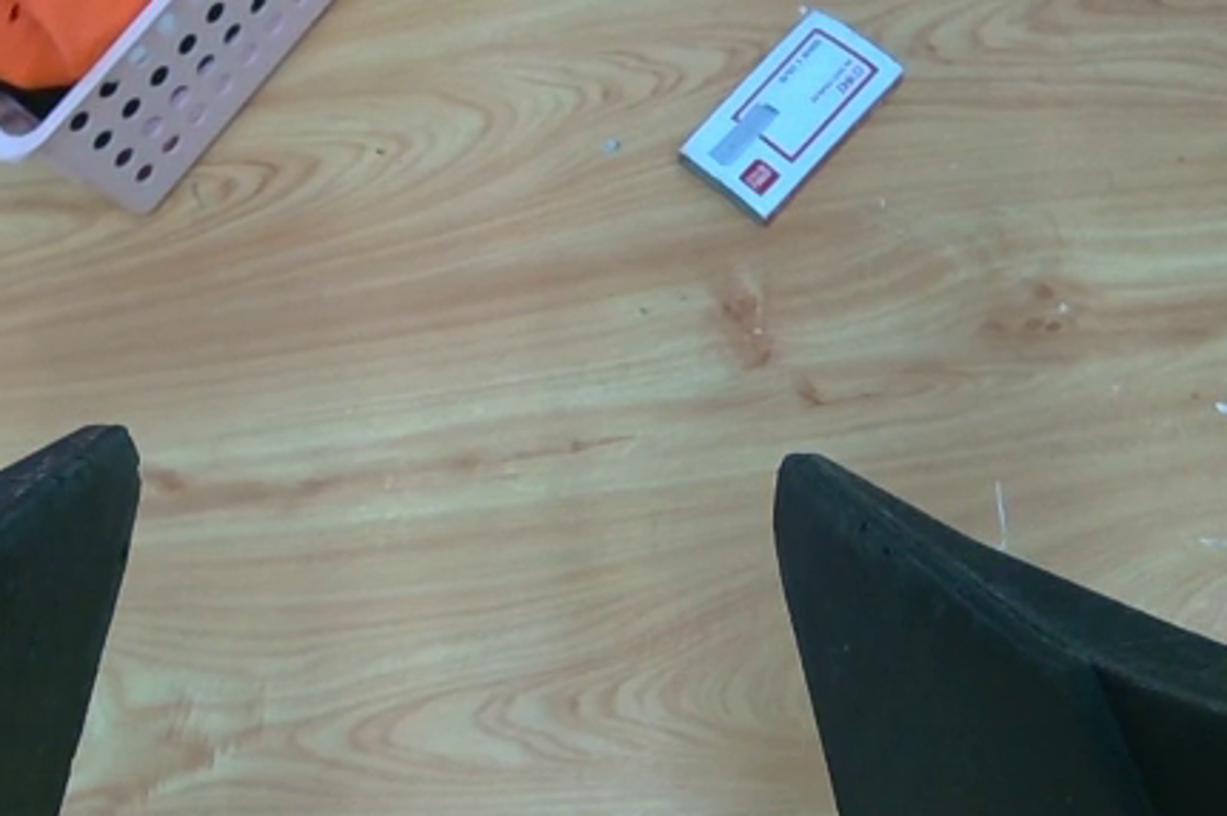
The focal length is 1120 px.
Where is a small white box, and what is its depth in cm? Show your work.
Location: (820, 84)
Endpoints: (721, 187), (862, 37)
Span in the image = √((862 − 721)² + (187 − 37)²) = 206 px
Real span ≈ 6.9 cm
Depth = focal length × real span / span in the image = 1120 × 6.9 / 206 = 37.5 cm
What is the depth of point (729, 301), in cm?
37.2
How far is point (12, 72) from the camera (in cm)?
39.2
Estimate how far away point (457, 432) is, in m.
0.383
